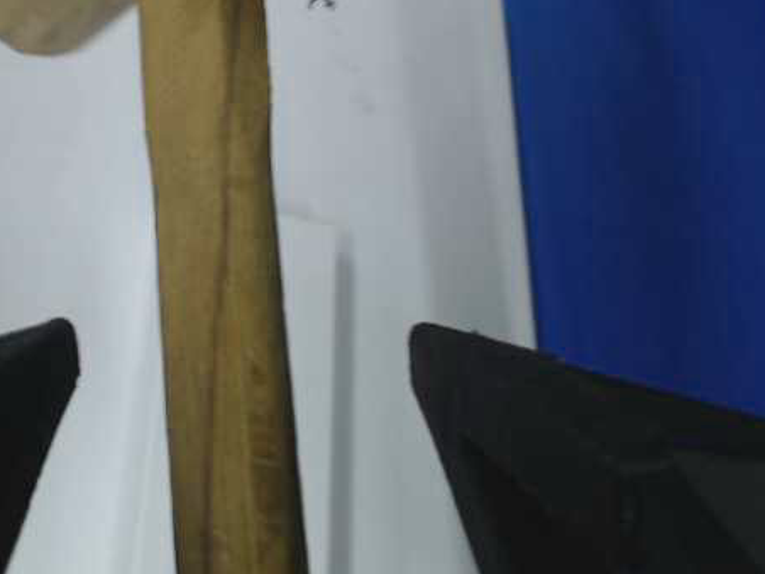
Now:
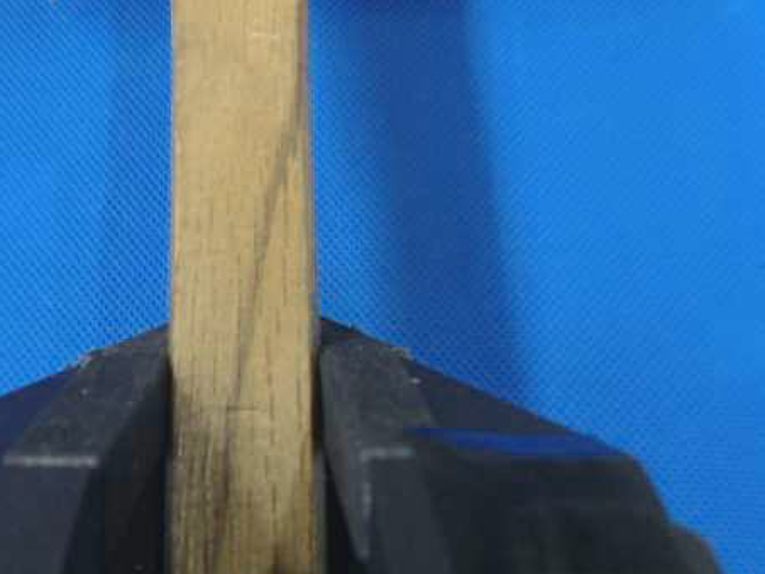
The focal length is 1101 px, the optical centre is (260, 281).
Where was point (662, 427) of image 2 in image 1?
out of view
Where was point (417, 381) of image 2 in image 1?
on the gripper
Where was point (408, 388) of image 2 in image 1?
on the gripper
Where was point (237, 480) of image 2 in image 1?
out of view
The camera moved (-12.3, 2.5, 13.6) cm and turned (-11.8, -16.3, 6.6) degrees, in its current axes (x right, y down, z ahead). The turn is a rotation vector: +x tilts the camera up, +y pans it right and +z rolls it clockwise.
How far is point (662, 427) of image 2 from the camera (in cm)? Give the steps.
In image 1: out of view, so can't triangulate
Depth ≈ 17.8 cm
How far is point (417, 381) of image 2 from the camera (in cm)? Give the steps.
In image 1: it moves with the camera, so can't triangulate
Depth ≈ 11.1 cm
